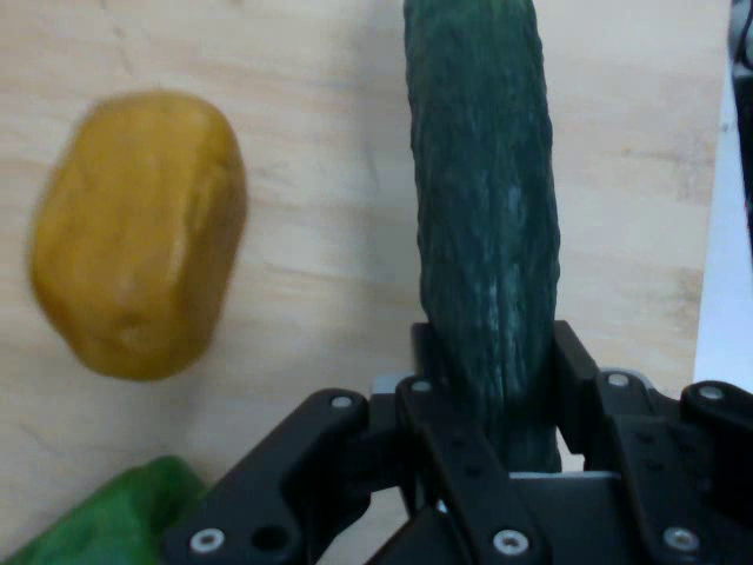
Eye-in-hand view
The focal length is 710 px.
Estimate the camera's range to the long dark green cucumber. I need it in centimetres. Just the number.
16.9

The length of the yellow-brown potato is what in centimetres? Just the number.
8.4

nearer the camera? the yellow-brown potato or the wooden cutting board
yellow-brown potato

